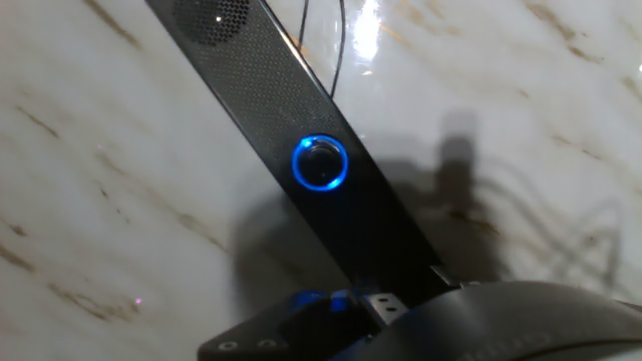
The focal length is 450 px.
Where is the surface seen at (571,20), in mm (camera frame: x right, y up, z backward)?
(175, 116, -327)

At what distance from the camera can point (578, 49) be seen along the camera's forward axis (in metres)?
0.33

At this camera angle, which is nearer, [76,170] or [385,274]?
[385,274]

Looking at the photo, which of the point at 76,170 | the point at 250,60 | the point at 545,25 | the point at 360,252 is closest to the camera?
the point at 250,60

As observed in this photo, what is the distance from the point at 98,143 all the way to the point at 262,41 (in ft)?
0.53

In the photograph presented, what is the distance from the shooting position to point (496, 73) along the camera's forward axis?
33.4cm

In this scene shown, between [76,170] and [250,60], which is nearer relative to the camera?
[250,60]

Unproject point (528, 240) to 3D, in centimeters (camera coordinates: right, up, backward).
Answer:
(15.6, -4.5, -35.4)

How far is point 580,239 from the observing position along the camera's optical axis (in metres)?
0.35

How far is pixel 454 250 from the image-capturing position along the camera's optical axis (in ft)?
1.17

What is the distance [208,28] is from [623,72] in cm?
29.4

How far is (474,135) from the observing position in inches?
13.44

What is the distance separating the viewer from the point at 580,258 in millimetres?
356

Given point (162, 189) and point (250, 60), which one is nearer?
point (250, 60)

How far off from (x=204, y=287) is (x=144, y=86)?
161mm

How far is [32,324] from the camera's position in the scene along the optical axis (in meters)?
0.37

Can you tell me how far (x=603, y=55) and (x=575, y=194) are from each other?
10.3 centimetres

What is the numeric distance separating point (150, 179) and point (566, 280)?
333mm

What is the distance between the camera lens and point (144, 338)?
1.220 ft

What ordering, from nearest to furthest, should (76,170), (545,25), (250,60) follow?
(250,60) < (545,25) < (76,170)

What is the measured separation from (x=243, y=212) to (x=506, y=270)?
211 millimetres

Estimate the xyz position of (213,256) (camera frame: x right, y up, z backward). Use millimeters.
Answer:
(-90, -58, -359)

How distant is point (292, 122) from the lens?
0.929 ft
